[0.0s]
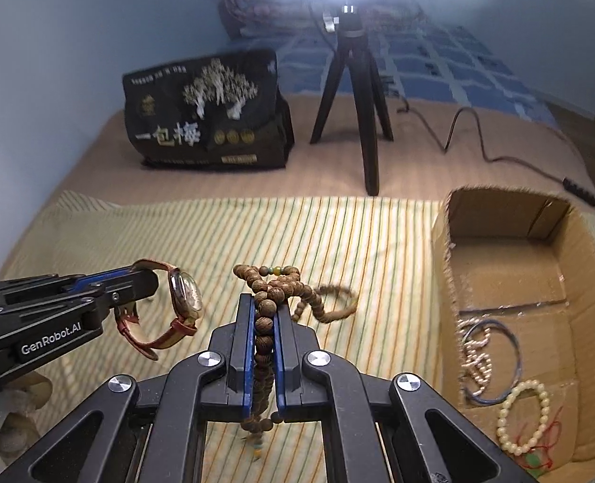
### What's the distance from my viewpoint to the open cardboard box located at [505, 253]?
23.4 cm

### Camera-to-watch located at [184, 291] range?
14.5 cm

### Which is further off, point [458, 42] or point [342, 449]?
point [458, 42]

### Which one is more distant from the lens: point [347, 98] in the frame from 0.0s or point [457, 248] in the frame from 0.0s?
point [347, 98] in the frame from 0.0s

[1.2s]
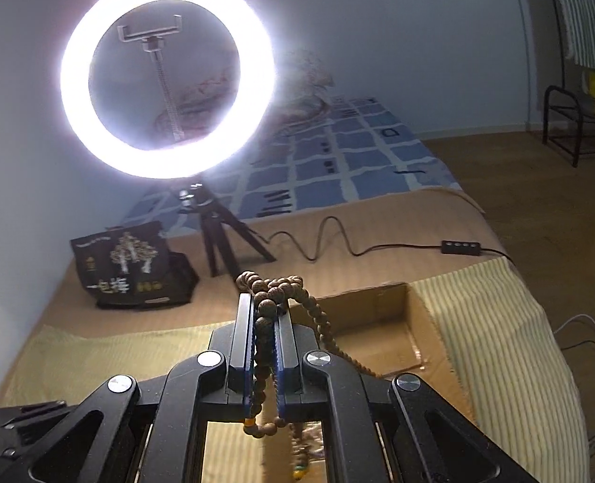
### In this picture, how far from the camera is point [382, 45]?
122.3 cm

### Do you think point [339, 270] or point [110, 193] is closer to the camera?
point [339, 270]

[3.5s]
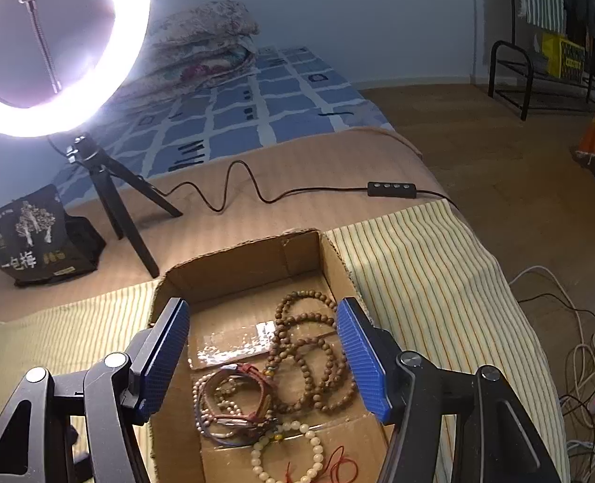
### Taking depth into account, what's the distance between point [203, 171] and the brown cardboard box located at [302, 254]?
30.2 cm

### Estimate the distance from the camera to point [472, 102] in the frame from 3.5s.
127.2 cm

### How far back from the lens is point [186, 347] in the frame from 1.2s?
37.7 cm

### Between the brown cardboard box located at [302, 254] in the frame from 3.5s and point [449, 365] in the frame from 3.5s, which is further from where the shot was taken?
the brown cardboard box located at [302, 254] in the frame from 3.5s

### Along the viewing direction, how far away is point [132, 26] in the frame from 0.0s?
48.3 cm

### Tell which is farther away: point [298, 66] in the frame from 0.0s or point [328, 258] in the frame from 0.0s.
point [298, 66] in the frame from 0.0s

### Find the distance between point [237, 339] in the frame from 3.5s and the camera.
26.4 cm

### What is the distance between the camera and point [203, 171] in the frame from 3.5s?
49.2 cm

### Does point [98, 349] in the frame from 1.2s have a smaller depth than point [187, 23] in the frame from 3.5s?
yes

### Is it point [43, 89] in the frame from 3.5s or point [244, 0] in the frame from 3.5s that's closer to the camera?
point [43, 89] in the frame from 3.5s

